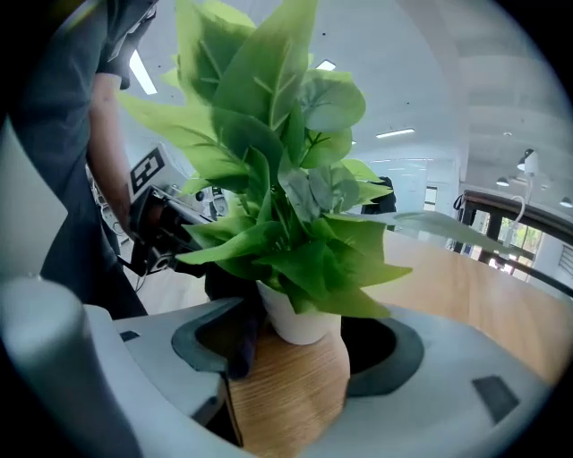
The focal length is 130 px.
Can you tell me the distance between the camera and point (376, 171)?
4.600m

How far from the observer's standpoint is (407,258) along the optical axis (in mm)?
360
